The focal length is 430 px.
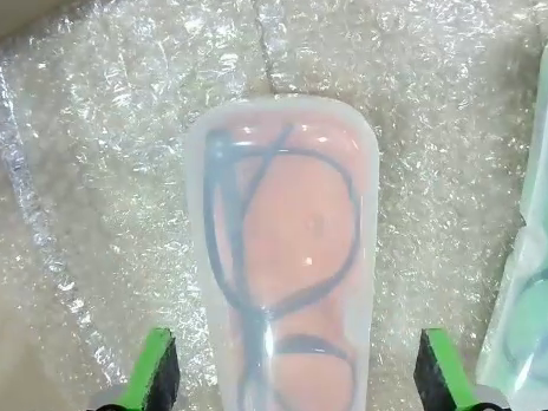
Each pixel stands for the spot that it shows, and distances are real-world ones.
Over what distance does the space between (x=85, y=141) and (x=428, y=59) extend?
0.441 feet

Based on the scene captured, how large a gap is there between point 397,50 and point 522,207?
6.8cm

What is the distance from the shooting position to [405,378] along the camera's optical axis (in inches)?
6.91

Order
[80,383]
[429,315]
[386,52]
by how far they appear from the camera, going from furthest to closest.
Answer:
[80,383], [429,315], [386,52]

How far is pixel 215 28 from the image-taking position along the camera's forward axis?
141 mm

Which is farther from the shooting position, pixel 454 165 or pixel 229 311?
pixel 229 311

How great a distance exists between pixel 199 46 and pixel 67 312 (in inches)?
5.35

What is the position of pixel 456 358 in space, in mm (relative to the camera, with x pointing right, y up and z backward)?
(53, -44, -111)

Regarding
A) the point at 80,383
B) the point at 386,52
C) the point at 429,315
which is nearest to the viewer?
the point at 386,52

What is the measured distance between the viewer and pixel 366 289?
0.16m

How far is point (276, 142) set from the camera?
0.467 feet

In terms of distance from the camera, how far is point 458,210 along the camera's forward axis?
0.15 m

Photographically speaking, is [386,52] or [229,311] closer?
[386,52]

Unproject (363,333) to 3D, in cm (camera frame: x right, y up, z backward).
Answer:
(3.7, -5.3, -16.9)

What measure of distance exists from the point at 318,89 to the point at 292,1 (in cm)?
3.2

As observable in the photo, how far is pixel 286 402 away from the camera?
180mm

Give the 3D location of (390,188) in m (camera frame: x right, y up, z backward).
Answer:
(0.042, 0.006, -0.150)

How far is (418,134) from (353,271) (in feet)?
0.18

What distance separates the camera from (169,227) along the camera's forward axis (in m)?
0.17

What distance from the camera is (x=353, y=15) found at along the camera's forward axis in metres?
0.13

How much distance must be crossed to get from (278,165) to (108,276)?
9.9 cm

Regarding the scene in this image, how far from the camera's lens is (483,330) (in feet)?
0.53
